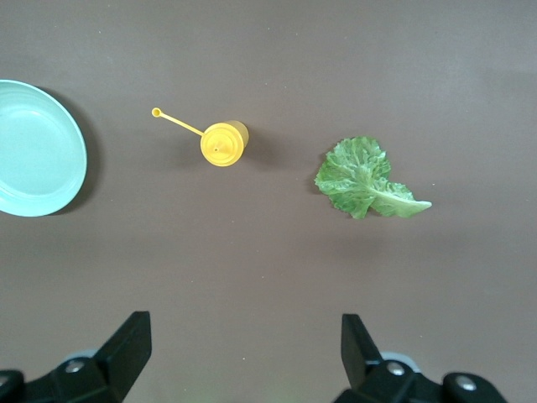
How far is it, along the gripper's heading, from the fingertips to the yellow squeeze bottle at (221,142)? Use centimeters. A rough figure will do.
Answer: About 19 cm.
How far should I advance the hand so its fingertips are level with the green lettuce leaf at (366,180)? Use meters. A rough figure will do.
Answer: Roughly 0.33 m ahead of the tips.
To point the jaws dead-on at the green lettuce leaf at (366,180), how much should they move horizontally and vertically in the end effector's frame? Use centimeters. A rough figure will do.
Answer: Shift 16 cm right and 6 cm up.
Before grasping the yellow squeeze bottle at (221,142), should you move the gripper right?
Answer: No
